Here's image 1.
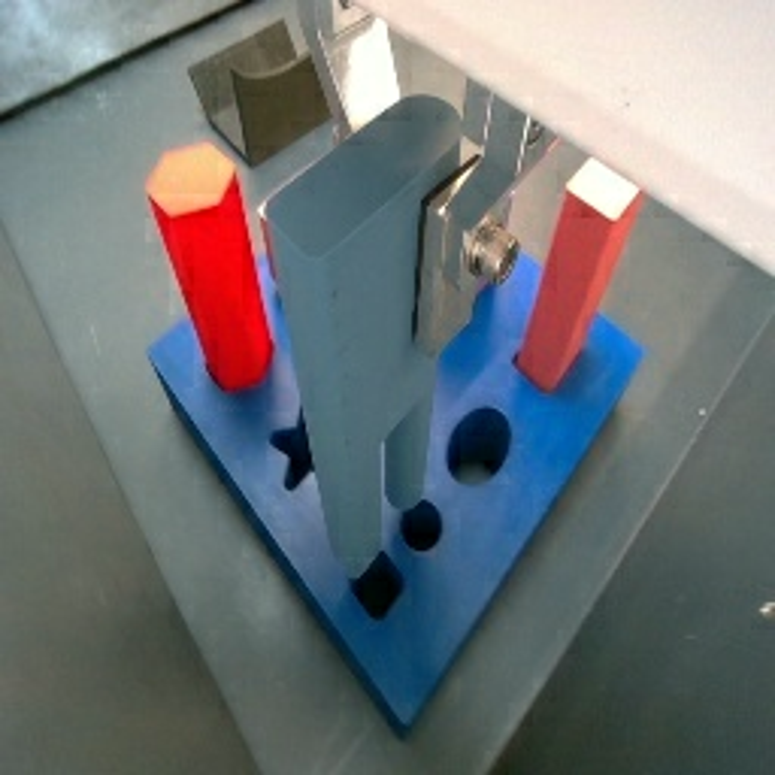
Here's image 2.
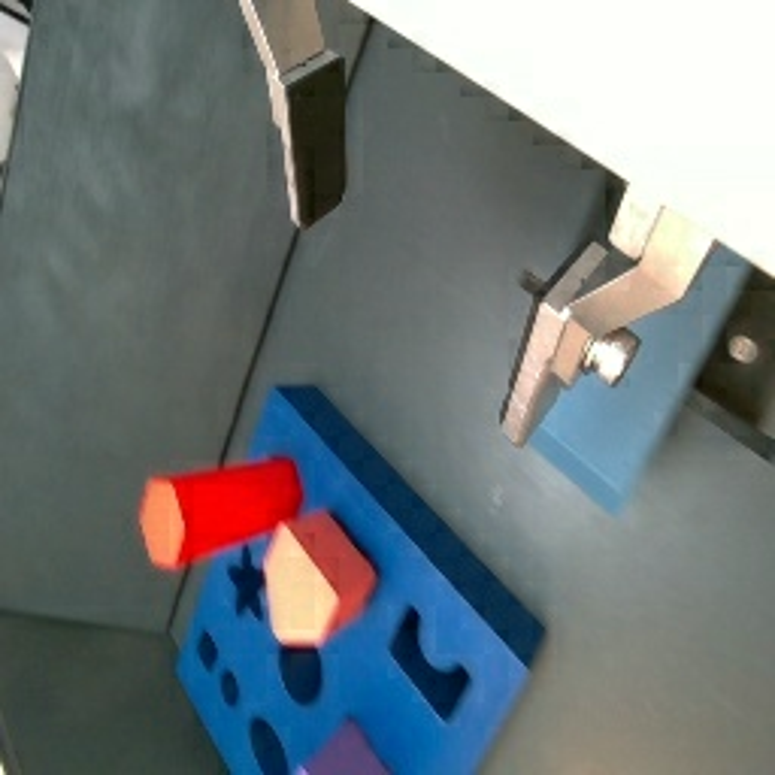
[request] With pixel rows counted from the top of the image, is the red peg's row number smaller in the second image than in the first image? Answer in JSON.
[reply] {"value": "no"}
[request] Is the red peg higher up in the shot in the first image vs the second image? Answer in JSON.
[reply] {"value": "yes"}
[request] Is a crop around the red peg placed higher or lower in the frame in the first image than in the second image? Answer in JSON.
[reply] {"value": "higher"}
